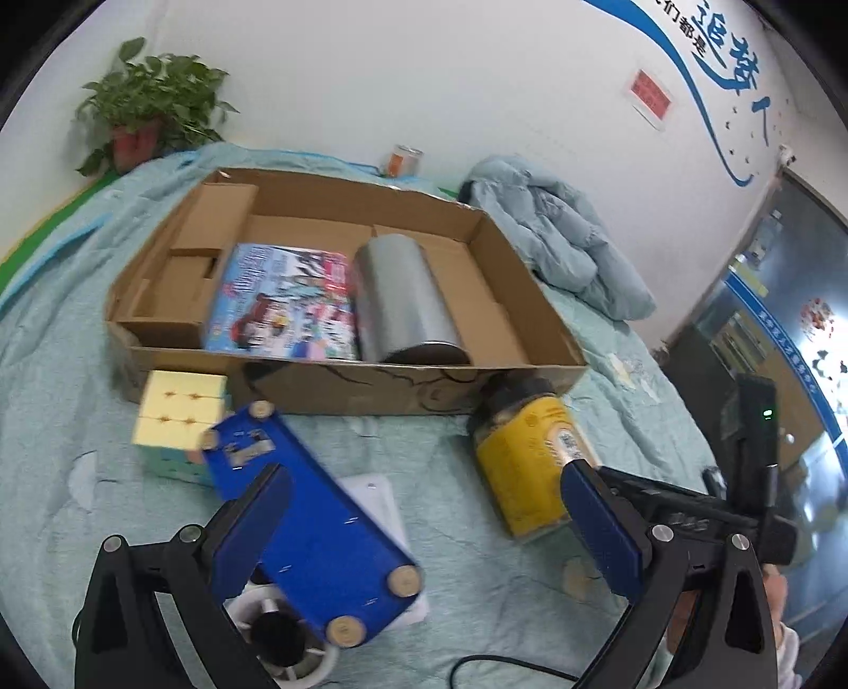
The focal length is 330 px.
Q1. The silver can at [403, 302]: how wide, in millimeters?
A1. 78 mm

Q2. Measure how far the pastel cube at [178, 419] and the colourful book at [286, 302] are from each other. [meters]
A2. 0.152 m

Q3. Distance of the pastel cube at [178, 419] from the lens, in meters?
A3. 0.153 m

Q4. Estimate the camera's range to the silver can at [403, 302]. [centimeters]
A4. 25.5 cm

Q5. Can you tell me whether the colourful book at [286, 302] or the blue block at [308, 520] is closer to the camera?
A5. the blue block

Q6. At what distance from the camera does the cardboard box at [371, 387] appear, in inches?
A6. 9.5 in

